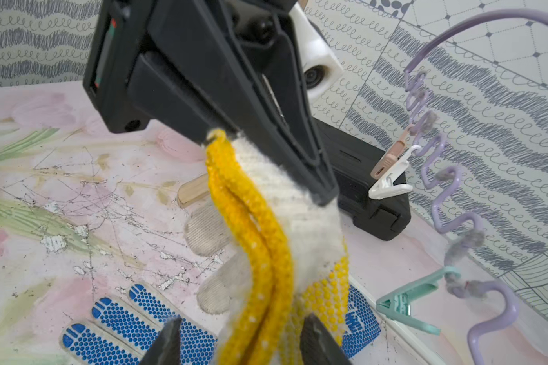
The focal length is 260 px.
Is the white rod at (434, 361) sitting left or right of the fingertips? right
Is the blue-dotted glove at (107, 345) sitting left or right of the fingertips? left
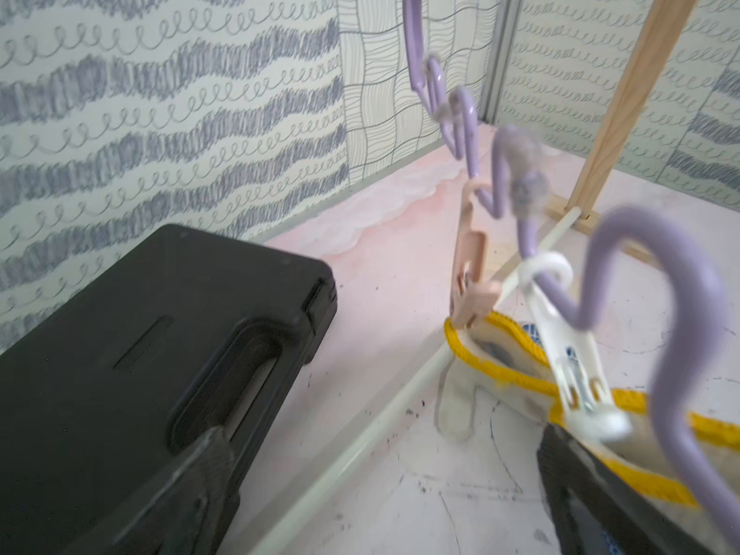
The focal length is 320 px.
Is the black case at (72, 430) sitting left or right of the fingertips? left
Is the white rod at (307, 509) sitting left or right of the fingertips? left
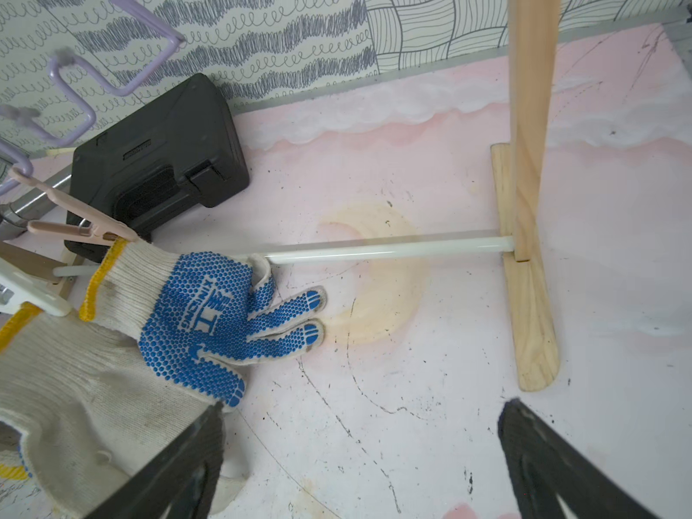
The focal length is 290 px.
Is the blue-dotted glove sitting left or right of the fingertips? left
Is the black case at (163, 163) sitting left or right of the fingertips? left
